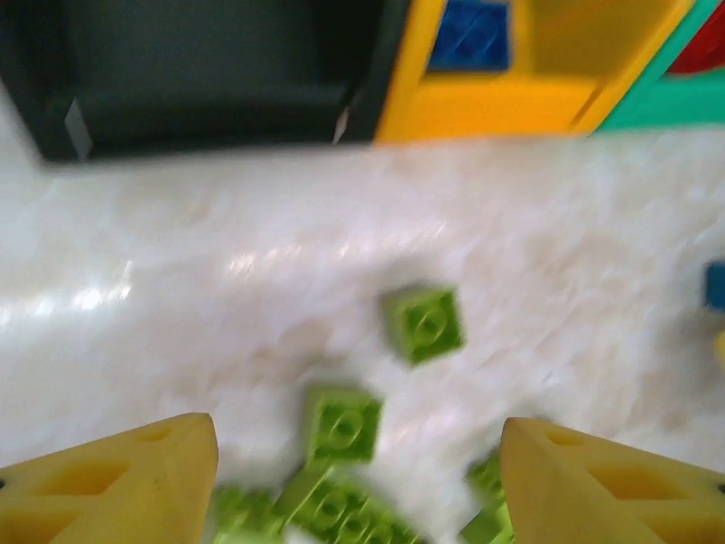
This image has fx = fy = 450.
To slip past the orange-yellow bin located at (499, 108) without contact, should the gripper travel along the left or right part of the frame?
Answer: left
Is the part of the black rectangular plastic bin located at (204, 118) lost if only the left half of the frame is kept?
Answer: no
